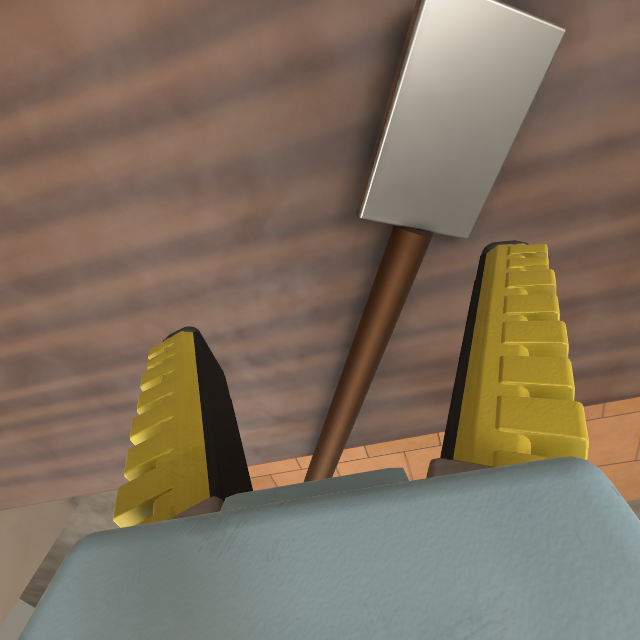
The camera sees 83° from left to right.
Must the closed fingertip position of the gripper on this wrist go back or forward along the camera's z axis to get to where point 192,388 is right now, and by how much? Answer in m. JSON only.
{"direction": "back", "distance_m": 0.035}

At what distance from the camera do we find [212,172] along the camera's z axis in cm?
20.3

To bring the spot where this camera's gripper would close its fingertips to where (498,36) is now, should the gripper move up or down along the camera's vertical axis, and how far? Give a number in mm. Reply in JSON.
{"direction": "up", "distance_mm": 123}

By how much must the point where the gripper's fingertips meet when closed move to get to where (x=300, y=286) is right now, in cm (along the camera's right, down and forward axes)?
(-2.0, -2.2, 9.9)

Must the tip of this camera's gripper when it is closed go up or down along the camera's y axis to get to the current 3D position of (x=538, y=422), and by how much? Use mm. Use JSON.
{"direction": "down", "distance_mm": 18}

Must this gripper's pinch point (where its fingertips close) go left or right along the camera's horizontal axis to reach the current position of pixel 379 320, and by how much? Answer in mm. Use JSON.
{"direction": "right", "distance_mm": 30}

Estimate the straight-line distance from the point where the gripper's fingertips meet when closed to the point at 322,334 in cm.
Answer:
11.9

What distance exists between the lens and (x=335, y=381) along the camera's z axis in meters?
0.282

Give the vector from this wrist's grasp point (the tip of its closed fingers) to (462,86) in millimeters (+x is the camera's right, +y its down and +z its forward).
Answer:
(58, -107, 23)

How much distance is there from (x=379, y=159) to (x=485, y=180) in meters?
0.061

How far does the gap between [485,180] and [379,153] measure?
62 millimetres

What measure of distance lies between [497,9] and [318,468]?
12.15 inches

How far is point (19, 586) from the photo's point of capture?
1.462 m

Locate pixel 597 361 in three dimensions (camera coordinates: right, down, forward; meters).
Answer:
(0.204, 0.031, 0.263)

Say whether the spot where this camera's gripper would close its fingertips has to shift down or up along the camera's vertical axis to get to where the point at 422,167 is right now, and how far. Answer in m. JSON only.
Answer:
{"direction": "up", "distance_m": 0.077}

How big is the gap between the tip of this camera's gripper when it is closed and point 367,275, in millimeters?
100

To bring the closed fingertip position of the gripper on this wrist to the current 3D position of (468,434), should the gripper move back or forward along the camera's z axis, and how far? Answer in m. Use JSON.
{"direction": "back", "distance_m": 0.076}

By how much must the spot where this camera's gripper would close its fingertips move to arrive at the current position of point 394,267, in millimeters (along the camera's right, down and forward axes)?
(36, -30, 65)

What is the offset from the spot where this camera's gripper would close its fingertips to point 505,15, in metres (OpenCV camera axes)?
(0.071, -0.129, 0.011)

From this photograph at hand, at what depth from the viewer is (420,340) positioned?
259 mm
